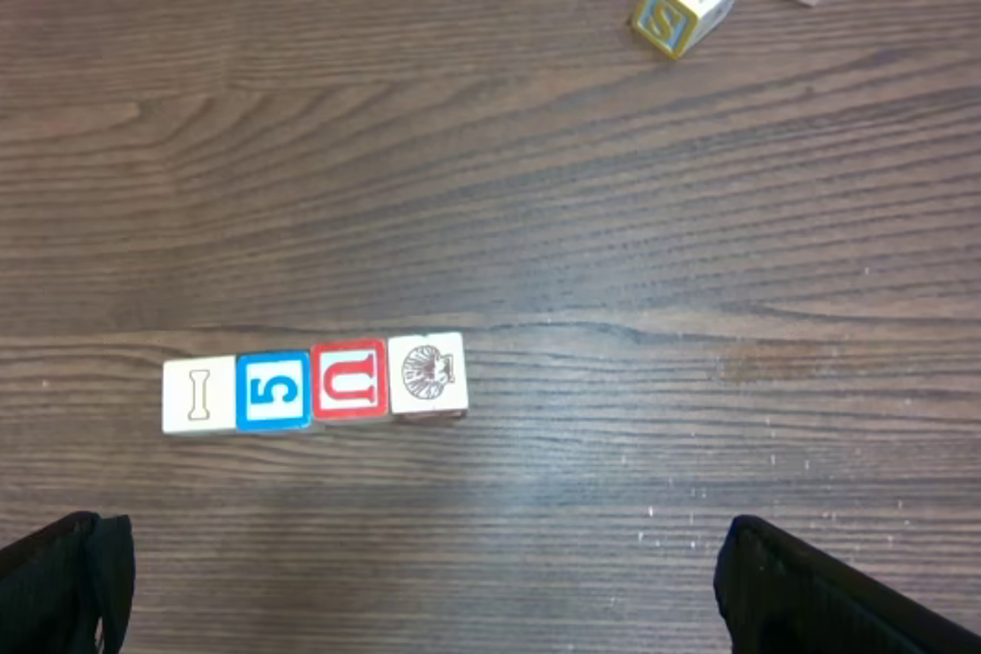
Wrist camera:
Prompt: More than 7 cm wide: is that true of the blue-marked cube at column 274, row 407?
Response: No

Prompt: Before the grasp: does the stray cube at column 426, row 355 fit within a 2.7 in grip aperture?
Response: Yes

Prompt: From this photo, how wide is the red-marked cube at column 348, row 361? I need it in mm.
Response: Approx. 29 mm

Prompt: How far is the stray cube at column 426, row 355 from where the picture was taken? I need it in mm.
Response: Approx. 233 mm

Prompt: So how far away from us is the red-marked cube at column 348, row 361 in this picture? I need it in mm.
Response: Approx. 236 mm

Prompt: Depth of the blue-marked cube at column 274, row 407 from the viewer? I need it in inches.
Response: Approx. 9.2 in

